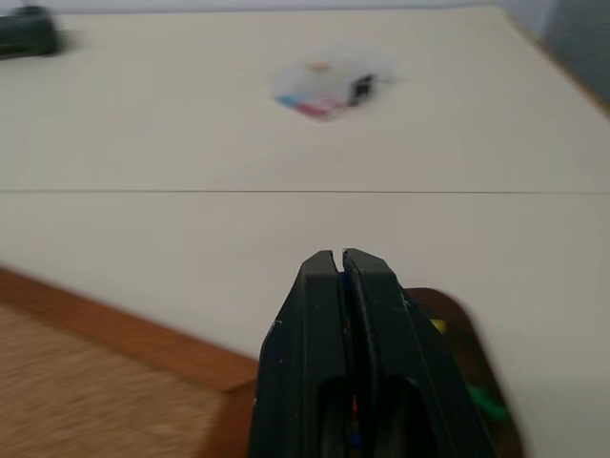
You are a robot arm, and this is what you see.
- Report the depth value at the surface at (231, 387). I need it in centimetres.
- Its depth is about 15.7 centimetres.
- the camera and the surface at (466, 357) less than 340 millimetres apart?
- yes
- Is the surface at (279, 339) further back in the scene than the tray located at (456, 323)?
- no
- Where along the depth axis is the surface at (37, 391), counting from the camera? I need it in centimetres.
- Close to 15.9 centimetres.
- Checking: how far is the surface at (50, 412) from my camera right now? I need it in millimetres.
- Somewhere near 152 millimetres.
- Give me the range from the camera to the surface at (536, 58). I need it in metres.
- 0.388 metres from the camera.
